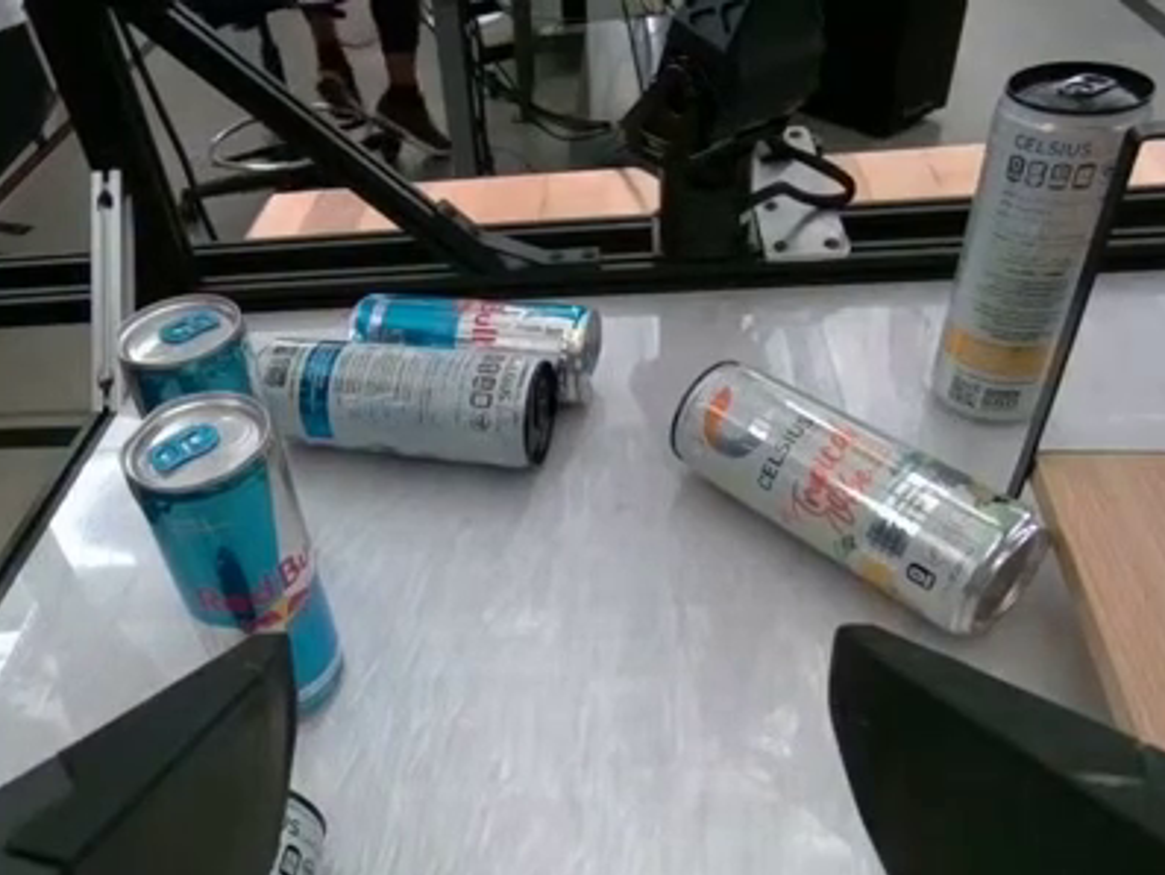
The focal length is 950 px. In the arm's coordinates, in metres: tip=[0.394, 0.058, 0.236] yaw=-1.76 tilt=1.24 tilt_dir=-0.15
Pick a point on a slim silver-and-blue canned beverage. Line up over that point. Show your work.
Slim silver-and-blue canned beverage: pixel (186, 336)
Spot straight below the gripper: below the picture
Offset right in the picture ≈ -0.136 m
Offset up in the picture ≈ 0.265 m
Picture right, in the arm's axes = (cos(yaw), sin(yaw)) = (cos(-1.76), sin(-1.76)) = (-0.188, -0.982)
Picture up, in the arm's axes = (-sin(yaw), cos(yaw)) = (0.982, -0.188)
Move = offset right · picture right + offset up · picture up = -0.136 · (-0.188, -0.982) + 0.265 · (0.982, -0.188) = (0.286, 0.084) m
New position = tip + move = (0.394, 0.058) + (0.286, 0.084) = (0.680, 0.142) m
Distance to move = √(0.286² + 0.084²) = 0.298 m
Already lined up (within 0.02 m)? 0.298 ≥ 0.02, so no
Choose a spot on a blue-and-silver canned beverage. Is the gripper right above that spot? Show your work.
Blue-and-silver canned beverage: pixel (203, 456)
Spot straight below the gripper: below the picture
Offset right in the picture ≈ -0.113 m
Offset up in the picture ≈ 0.187 m
Picture right, in the arm's axes = (cos(yaw), sin(yaw)) = (cos(-1.76), sin(-1.76)) = (-0.188, -0.982)
Picture up, in the arm's axes = (-sin(yaw), cos(yaw)) = (0.982, -0.188)
Move = offset right · picture right + offset up · picture up = -0.113 · (-0.188, -0.982) + 0.187 · (0.982, -0.188) = (0.205, 0.076) m
New position = tip + move = (0.394, 0.058) + (0.205, 0.076) = (0.599, 0.134) m
Distance to move = √(0.205² + 0.076²) = 0.219 m
Lined up (within 0.02 m)? 0.219 ≥ 0.02, so no
